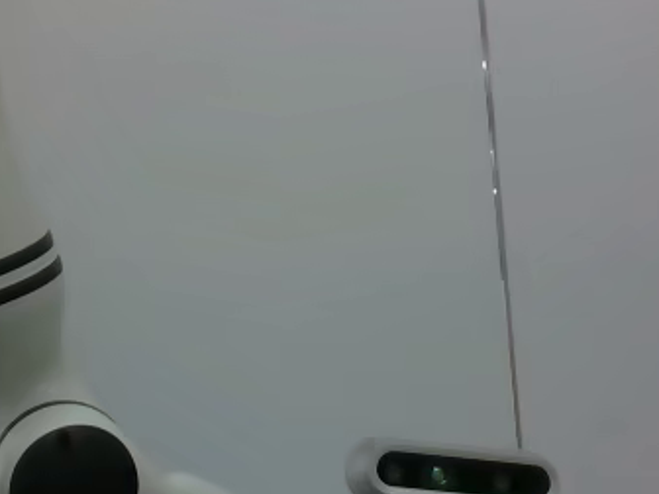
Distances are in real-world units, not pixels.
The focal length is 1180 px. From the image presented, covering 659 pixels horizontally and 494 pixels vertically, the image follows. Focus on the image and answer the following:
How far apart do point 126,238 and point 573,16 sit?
361mm

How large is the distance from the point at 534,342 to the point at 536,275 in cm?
4.8

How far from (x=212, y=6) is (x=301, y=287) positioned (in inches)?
8.38

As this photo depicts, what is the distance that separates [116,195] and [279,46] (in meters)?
0.159

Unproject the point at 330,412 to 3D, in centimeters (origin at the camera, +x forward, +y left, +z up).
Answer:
(81.7, -0.1, -11.5)

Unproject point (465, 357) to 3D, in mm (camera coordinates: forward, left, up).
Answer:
(831, -96, -78)

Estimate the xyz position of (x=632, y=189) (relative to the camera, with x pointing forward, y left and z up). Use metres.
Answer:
(0.862, -0.216, 0.041)

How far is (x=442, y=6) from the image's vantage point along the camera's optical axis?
87.7 centimetres

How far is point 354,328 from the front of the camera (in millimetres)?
829

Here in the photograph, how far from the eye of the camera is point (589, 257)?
0.852m

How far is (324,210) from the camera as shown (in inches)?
33.19

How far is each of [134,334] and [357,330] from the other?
15.6 cm

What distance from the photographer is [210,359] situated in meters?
0.818

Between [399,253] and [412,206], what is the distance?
0.036 m

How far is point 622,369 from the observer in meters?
0.839

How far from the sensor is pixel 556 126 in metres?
0.868

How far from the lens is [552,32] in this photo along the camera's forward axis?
88.1 cm

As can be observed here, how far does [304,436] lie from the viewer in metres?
0.813
